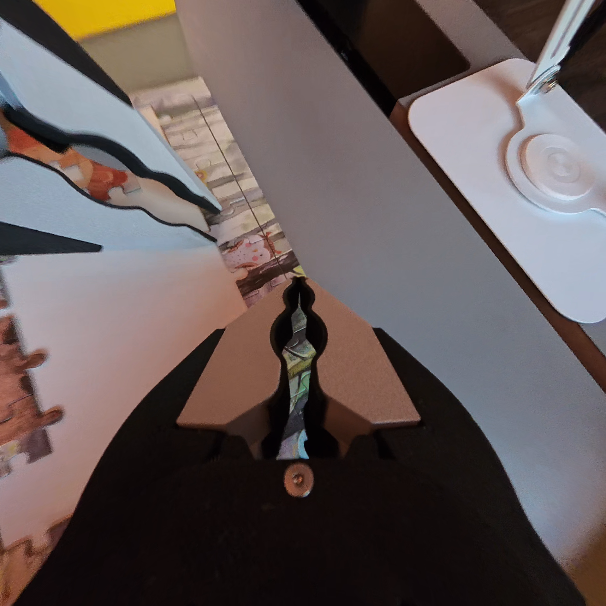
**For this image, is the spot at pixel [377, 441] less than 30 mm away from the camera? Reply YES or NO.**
NO

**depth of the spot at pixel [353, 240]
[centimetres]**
18.5 cm

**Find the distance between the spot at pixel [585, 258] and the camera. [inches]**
7.9 in

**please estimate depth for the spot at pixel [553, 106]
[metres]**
0.232 m

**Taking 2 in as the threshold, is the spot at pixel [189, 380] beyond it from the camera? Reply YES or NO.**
YES

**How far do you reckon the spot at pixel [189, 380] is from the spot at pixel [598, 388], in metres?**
0.262 m

